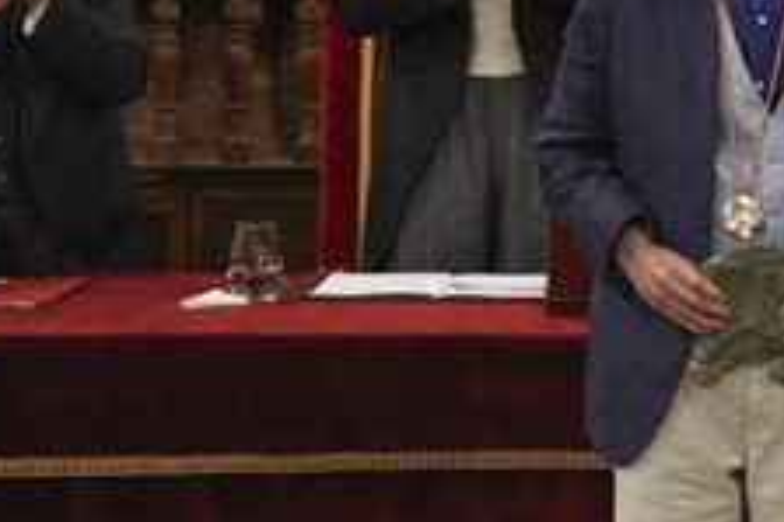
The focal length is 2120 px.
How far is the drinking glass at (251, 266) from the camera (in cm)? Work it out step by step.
Endpoints: (255, 221), (255, 301)
Real size ≈ 12.0 cm
Apparent size = 301 - 221 = 80 px
Distance = focal length * real size / apparent size = 2120 * 12.0 / 80 = 318.0 cm
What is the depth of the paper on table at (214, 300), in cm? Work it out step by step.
Endpoints: (178, 304), (248, 297)
Real size ≈ 10.4 cm
Apparent size = sqrt((248 - 178)^2 + (304 - 297)^2) = 70 px
Distance = focal length * real size / apparent size = 2120 * 10.4 / 70 = 315.0 cm
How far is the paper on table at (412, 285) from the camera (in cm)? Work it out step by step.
Endpoints: (315, 285), (547, 286)
Real size ≈ 35.4 cm
Apparent size = sqrt((547 - 315)^2 + (286 - 285)^2) = 232 px
Distance = focal length * real size / apparent size = 2120 * 35.4 / 232 = 323.5 cm
